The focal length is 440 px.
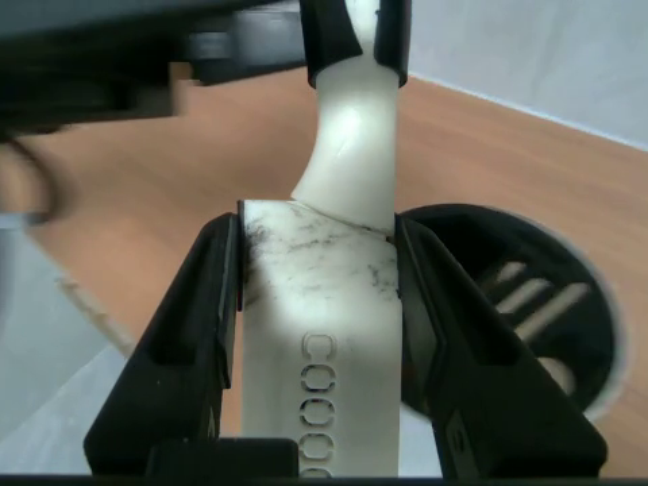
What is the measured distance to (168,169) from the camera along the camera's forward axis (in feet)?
2.22

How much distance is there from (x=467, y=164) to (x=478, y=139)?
0.193 feet

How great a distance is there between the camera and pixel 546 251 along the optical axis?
28.4cm

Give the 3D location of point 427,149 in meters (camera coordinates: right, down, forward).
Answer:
(0.148, -0.136, 0.659)

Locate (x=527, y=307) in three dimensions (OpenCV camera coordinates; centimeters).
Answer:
(11.5, 3.7, 26.3)

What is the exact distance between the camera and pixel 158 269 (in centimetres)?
54.7

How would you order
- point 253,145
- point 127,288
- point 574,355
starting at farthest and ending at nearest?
point 253,145 > point 127,288 > point 574,355

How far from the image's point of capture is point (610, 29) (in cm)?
55.8

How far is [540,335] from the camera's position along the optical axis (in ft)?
0.83

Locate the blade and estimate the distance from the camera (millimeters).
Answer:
(529, 290), 269 millimeters

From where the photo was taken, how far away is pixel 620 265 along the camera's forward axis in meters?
0.52

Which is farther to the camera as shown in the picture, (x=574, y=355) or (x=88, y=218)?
(x=88, y=218)

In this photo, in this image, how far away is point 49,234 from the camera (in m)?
0.60

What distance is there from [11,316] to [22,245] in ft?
0.67

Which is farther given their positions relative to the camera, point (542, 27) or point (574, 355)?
point (542, 27)

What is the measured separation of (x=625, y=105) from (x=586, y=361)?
0.50 metres

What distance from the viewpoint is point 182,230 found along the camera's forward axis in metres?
0.59

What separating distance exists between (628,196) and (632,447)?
317mm
